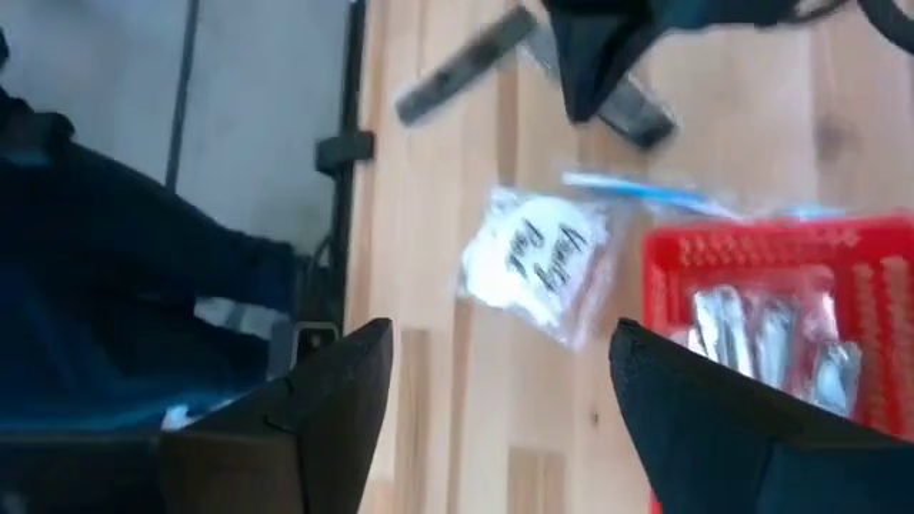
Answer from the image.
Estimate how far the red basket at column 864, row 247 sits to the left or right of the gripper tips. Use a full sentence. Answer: The lateral shift required before the jaws line up with the red basket is 7.2 inches right.
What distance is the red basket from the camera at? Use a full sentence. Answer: The distance between the camera and the red basket comes out to 8.6 inches.
